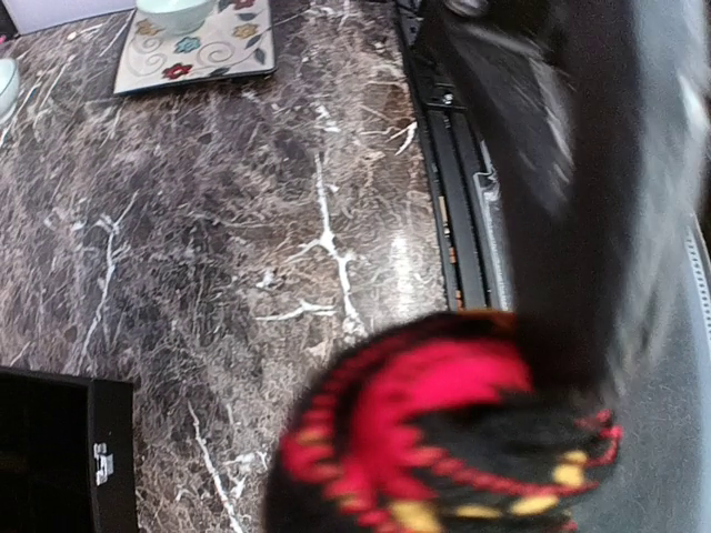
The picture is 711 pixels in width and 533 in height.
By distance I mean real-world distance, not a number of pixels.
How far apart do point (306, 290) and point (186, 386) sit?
140 millimetres

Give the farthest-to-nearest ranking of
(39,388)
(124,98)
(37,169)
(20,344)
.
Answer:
(124,98) → (37,169) → (20,344) → (39,388)

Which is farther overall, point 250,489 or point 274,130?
point 274,130

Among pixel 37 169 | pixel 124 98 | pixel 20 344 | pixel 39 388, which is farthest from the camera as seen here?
pixel 124 98

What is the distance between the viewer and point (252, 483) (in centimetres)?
28.5

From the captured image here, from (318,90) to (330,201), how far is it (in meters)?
0.155

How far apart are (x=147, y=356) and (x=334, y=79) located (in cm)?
37.7

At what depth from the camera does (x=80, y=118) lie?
373 millimetres

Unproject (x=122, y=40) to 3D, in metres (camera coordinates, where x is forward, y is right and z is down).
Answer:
(0.424, -0.329, -0.335)

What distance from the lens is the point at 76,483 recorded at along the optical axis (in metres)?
0.219

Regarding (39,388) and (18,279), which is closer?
(39,388)

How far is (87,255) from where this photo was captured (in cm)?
32.5

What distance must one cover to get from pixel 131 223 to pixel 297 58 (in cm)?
29.0

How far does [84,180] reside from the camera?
0.349m

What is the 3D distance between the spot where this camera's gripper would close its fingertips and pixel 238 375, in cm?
24.4

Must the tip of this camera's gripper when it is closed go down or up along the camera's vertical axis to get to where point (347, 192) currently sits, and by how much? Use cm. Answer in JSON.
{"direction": "up", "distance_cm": 13.1}

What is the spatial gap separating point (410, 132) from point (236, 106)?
0.205 m

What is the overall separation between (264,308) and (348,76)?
0.305 metres

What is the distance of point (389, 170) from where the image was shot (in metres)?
0.399

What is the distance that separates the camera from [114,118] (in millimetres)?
379

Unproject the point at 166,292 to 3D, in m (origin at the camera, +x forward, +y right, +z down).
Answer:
(0.326, -0.167, 0.022)

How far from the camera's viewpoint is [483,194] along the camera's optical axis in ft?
1.321

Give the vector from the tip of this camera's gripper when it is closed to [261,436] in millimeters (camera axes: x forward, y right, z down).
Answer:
(207, -75, 90)

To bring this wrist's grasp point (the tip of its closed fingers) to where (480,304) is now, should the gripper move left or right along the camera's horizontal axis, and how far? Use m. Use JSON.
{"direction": "right", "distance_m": 0.131}

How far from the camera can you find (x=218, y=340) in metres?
0.321

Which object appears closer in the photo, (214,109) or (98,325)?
(98,325)

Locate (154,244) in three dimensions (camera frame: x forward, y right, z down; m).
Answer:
(0.339, -0.186, -0.023)
